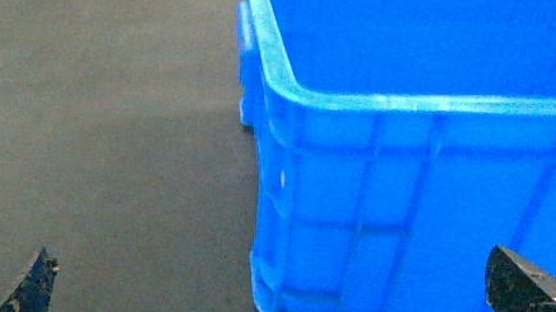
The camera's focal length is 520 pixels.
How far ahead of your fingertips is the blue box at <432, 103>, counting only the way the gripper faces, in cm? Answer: 12.8 cm
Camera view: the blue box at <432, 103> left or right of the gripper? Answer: Right
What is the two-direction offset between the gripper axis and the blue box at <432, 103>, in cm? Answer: 8.1 cm to the right, then 2.5 cm down
